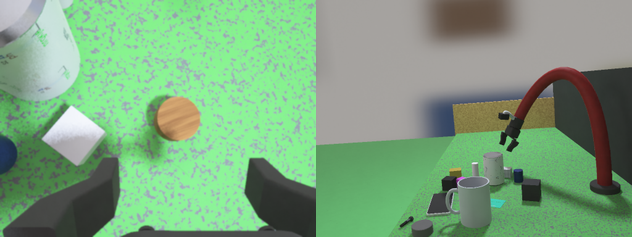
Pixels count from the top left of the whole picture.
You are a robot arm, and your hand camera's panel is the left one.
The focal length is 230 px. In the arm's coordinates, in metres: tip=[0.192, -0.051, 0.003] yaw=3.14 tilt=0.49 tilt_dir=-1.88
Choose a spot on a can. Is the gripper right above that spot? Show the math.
Can: at (36, 50)
Where the gripper would land: (155, 165)
Gap right in the image ≈ -0.081 m
Gap up in the image ≈ 0.069 m
Image right, in the arm's axes = (cos(yaw), sin(yaw)) = (cos(3.14), sin(3.14)) = (-1.000, 0.002)
Image up, in the arm's axes = (-sin(yaw), cos(yaw)) = (-0.002, -1.000)
Move = gap right × image right + gap up × image up = -0.081 × (-1.000, 0.002) + 0.069 × (-0.002, -1.000) = (0.081, -0.069) m
New position = tip + move = (0.192, -0.051) + (0.081, -0.069) = (0.273, -0.120) m
Length of the move = √(0.081² + (-0.069)²) = 0.106 m
Lined up (within 0.02 m)? 0.106 ≥ 0.02, so no
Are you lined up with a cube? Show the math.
Cube: at (75, 136)
Where the gripper would land: (155, 165)
Gap right in the image ≈ -0.067 m
Gap up in the image ≈ 0.024 m
Image right, in the arm's axes = (cos(yaw), sin(yaw)) = (cos(3.14), sin(3.14)) = (-1.000, 0.002)
Image up, in the arm's axes = (-sin(yaw), cos(yaw)) = (-0.002, -1.000)
Move = gap right × image right + gap up × image up = -0.067 × (-1.000, 0.002) + 0.024 × (-0.002, -1.000) = (0.067, -0.024) m
New position = tip + move = (0.192, -0.051) + (0.067, -0.024) = (0.259, -0.075) m
Length of the move = √(0.067² + (-0.024)²) = 0.071 m
Lined up (within 0.02 m)? 0.071 ≥ 0.02, so no
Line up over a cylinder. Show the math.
Cylinder: at (177, 119)
Where the gripper would land: (155, 165)
Gap right in the image ≈ 0.016 m
Gap up in the image ≈ 0.041 m
Image right, in the arm's axes = (cos(yaw), sin(yaw)) = (cos(3.14), sin(3.14)) = (-1.000, 0.002)
Image up, in the arm's axes = (-sin(yaw), cos(yaw)) = (-0.002, -1.000)
Move = gap right × image right + gap up × image up = 0.016 × (-1.000, 0.002) + 0.041 × (-0.002, -1.000) = (-0.016, -0.041) m
New position = tip + move = (0.192, -0.051) + (-0.016, -0.041) = (0.176, -0.092) m
Length of the move = √((-0.016)² + (-0.041)²) = 0.044 m
Lined up already (within 0.02 m)? 0.044 ≥ 0.02, so no
